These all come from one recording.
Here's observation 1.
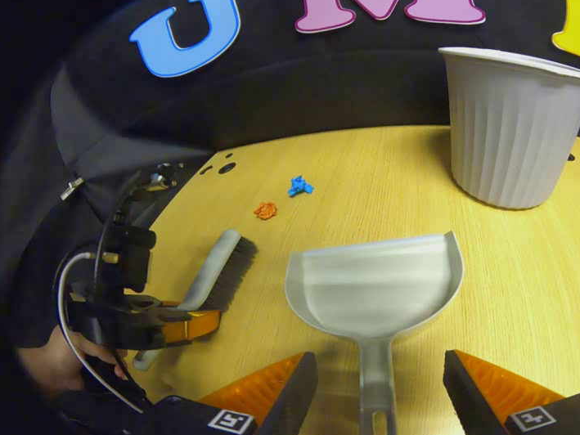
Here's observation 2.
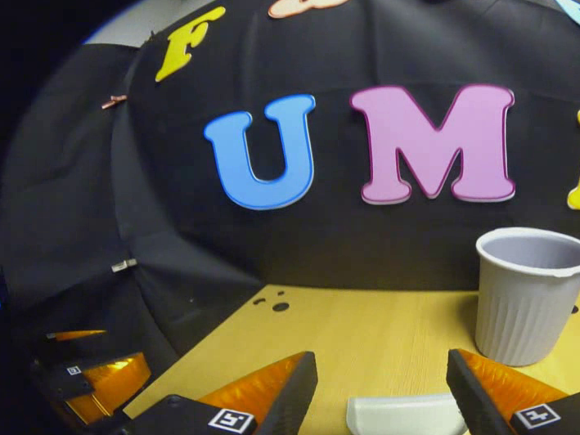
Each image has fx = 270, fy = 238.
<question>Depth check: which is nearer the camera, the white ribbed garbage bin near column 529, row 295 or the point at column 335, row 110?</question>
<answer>The white ribbed garbage bin near column 529, row 295.</answer>
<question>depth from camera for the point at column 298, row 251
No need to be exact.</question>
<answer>Approximately 643 mm.</answer>
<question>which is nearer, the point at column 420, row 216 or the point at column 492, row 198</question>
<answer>The point at column 492, row 198.</answer>
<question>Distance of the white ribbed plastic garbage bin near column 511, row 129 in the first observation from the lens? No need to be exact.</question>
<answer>Approximately 201 mm.</answer>
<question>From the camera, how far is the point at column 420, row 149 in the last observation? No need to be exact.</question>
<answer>Approximately 435 mm.</answer>
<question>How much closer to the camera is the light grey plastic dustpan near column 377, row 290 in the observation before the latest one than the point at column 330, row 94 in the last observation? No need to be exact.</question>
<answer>201 mm.</answer>
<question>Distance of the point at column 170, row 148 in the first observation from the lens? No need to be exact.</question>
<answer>Approximately 859 mm.</answer>
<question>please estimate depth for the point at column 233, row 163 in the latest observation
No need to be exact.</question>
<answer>Approximately 621 mm.</answer>
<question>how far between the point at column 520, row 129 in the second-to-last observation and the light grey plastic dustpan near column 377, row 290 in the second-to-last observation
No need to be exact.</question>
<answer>Approximately 276 mm.</answer>
